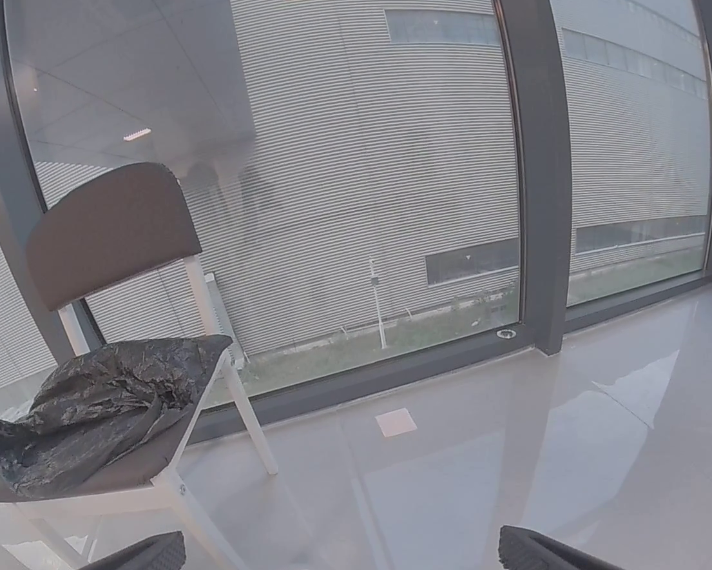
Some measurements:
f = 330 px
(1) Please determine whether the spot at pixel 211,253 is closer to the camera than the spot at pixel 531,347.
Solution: yep
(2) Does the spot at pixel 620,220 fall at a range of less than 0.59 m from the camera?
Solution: nope
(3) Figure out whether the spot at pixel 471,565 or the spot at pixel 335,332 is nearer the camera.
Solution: spot at pixel 471,565
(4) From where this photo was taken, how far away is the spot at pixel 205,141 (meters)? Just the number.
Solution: 0.83
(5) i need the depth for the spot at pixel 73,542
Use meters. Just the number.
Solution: 0.56
